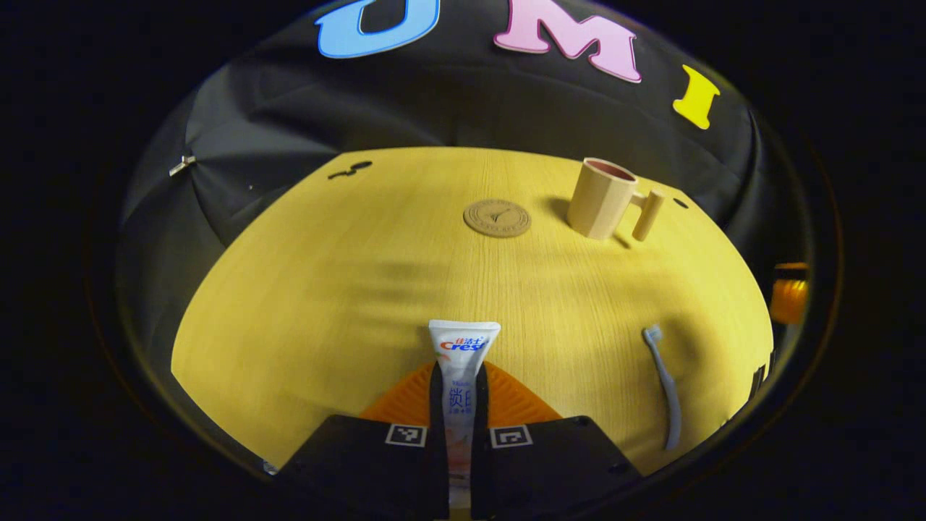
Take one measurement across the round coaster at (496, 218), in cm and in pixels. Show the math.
Real size ≈ 9.4 cm
Opposite edges: (463, 215), (530, 221)
Apparent size = √((530 - 463)² + (221 - 215)²) = 67 px
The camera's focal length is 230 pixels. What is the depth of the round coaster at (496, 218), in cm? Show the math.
Distance from the camera = focal length · real size / apparent size = 230 · 9.4 / 67 = 32.3 cm
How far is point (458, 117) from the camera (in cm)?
45.8
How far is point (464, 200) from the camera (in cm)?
34.9
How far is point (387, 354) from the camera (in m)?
0.17
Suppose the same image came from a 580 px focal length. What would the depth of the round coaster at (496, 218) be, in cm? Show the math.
Distance from the camera = focal length · real size / apparent size = 580 · 9.4 / 67 = 81.4 cm
